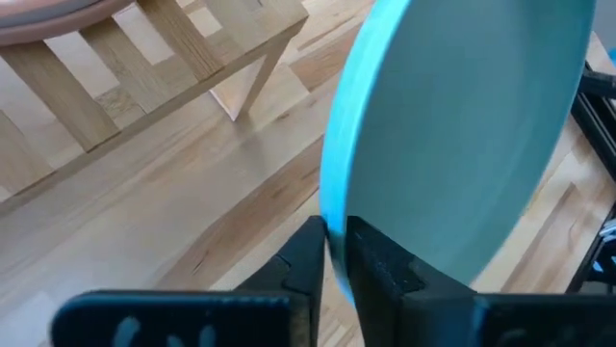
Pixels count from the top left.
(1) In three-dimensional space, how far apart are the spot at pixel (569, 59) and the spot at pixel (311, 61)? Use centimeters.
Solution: 25.0 centimeters
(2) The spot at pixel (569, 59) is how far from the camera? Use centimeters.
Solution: 15.5 centimeters
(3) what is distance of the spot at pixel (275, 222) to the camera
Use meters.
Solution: 0.317 meters
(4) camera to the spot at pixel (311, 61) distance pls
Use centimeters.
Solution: 35.7 centimeters
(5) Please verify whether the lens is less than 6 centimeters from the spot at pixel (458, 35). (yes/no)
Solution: no
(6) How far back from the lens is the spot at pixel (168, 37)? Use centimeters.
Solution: 13.8 centimeters
